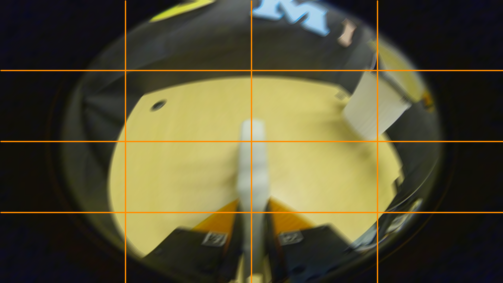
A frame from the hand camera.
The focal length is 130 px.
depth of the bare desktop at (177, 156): 26 cm
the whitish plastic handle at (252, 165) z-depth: 14 cm
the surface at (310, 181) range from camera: 26 cm
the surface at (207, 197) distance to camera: 22 cm
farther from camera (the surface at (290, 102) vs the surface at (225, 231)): the surface at (290, 102)
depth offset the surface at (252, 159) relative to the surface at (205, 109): -22 cm
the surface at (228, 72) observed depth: 45 cm
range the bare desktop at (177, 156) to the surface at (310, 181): 32 cm
